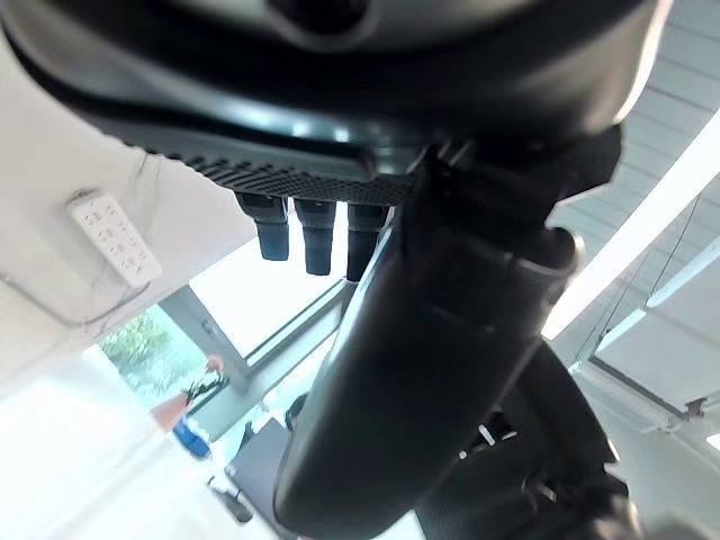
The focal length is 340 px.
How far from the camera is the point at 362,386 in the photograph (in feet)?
0.212

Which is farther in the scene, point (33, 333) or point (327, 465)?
point (33, 333)

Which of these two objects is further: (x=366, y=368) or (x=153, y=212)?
(x=153, y=212)

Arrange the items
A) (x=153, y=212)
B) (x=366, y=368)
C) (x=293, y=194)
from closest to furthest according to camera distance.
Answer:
(x=366, y=368), (x=293, y=194), (x=153, y=212)

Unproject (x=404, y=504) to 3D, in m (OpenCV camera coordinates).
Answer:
(0.006, 0.047, 0.073)

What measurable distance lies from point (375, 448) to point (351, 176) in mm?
53

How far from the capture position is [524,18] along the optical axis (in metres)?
0.040

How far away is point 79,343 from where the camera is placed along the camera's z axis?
657mm

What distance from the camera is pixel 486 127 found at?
5.0cm

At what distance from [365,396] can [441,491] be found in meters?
0.102

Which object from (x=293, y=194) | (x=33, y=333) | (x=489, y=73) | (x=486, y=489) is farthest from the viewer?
(x=33, y=333)

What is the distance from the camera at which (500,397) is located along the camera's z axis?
0.207ft

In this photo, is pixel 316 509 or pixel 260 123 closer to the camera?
pixel 260 123

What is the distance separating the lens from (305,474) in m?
0.076

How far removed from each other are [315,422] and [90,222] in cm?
78.3

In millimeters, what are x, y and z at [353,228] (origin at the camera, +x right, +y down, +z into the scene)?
(-8, -21, 129)

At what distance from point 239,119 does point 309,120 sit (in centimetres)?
1.1

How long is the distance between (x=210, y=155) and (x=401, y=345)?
47 millimetres

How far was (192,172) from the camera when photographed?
0.753m

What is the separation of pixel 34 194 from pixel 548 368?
2.600ft

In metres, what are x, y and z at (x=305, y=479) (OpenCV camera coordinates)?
(-0.016, 0.044, 0.077)

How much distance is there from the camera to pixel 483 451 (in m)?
0.134

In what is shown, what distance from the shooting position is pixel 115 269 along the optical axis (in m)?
0.723
